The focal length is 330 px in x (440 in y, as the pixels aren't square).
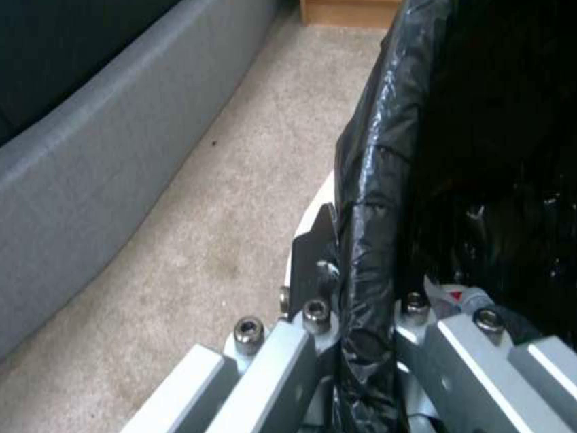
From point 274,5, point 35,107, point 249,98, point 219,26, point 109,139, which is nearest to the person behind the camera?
point 35,107

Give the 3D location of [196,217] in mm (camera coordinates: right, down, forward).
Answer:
(-154, 1, 560)

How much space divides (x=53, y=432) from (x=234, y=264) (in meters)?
0.261

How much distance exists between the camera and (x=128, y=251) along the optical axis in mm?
538

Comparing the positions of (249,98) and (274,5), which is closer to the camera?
(249,98)

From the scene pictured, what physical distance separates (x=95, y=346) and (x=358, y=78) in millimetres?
621

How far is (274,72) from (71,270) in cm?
53.2

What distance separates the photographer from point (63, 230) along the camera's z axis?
0.450 meters

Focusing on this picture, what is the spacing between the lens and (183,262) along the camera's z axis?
50.5cm

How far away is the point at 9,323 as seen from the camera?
435 mm

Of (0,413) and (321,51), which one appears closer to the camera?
(0,413)

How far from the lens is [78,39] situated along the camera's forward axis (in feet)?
1.446

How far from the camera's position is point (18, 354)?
0.453 meters

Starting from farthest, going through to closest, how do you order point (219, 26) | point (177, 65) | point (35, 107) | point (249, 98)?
point (249, 98), point (219, 26), point (177, 65), point (35, 107)

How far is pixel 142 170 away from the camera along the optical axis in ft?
1.797

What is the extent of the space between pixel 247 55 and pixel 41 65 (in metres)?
0.465

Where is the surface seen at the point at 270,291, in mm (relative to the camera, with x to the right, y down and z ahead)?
(-25, 78, 451)

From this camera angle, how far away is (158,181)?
0.586 meters

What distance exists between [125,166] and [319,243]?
18.61 inches

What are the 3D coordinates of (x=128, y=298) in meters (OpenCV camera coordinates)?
(-0.234, 0.090, 0.483)

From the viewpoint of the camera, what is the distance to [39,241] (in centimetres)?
42.9

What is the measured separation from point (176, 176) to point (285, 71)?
0.330m

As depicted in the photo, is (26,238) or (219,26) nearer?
(26,238)
